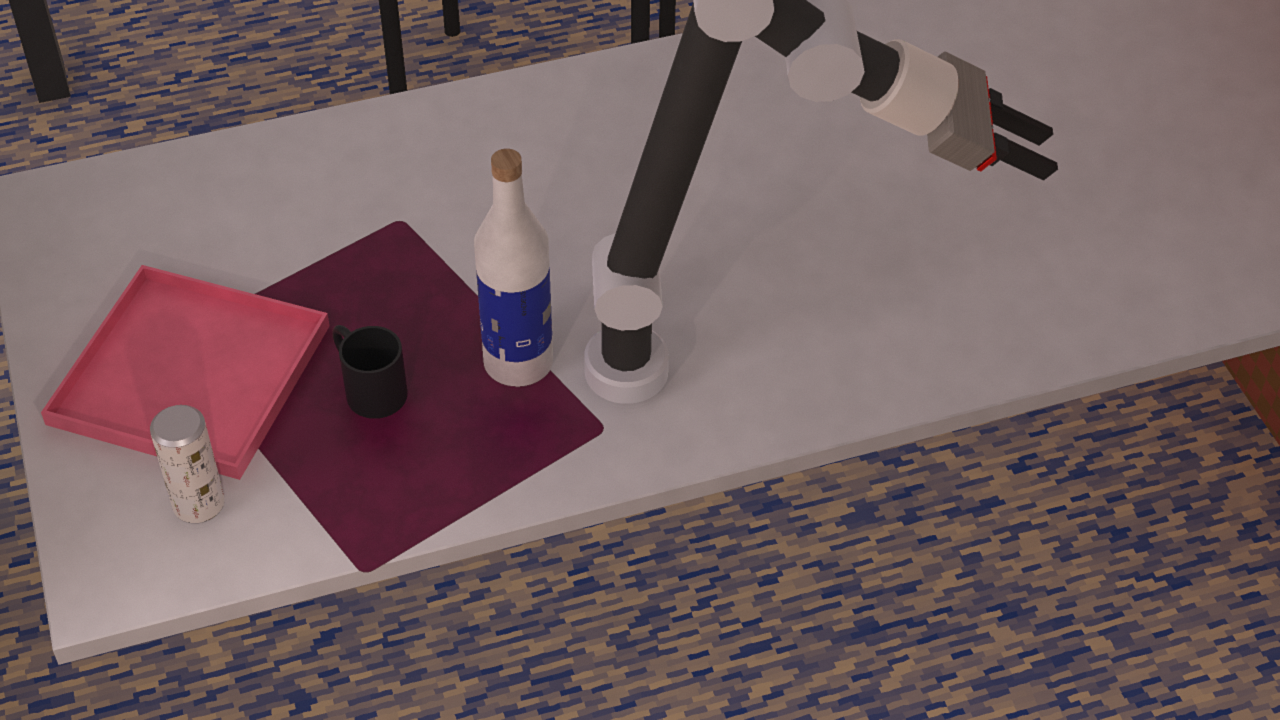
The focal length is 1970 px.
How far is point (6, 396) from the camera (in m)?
2.934
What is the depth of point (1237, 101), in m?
2.438
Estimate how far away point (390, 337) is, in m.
2.087
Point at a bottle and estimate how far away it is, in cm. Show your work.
Position in the image: (513, 281)
Endpoints: (476, 269), (549, 265)
Size in the image = sqrt((549 - 476)^2 + (269 - 265)^2) = 73 px
Actual size ≈ 7.4 cm
Distance = focal length * actual size / size in the image = 1970 * 7.4 / 73 = 199.7 cm
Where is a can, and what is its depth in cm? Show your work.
Position in the image: (187, 463)
Endpoints: (162, 470), (213, 457)
Size in the image = sqrt((213 - 162)^2 + (470 - 457)^2) = 53 px
Actual size ≈ 5.1 cm
Distance = focal length * actual size / size in the image = 1970 * 5.1 / 53 = 189.6 cm
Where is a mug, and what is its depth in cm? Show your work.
Position in the image: (372, 370)
Endpoints: (364, 327), (384, 416)
Size in the image = sqrt((384 - 364)^2 + (416 - 327)^2) = 91 px
Actual size ≈ 9.6 cm
Distance = focal length * actual size / size in the image = 1970 * 9.6 / 91 = 207.8 cm
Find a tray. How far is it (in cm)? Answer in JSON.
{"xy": [188, 363], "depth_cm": 214.5}
